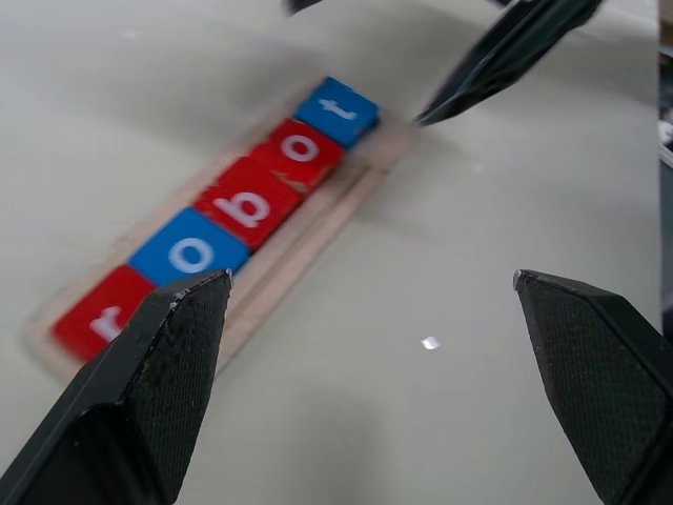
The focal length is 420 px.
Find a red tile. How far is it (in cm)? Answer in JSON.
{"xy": [99, 316], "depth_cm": 14.2}
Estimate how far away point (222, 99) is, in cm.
20.5
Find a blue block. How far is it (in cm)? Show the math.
Pixel: (340, 113)
Edge pixels: (311, 96), (367, 129)
Apparent span = sqrt((367 - 311)^2 + (129 - 96)^2) = 65 px
Physical span ≈ 3.2 cm
Distance from the camera = focal length * physical span / apparent span = 420 * 3.2 / 65 = 20.7 cm
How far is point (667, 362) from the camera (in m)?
0.061
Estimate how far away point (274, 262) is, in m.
0.164
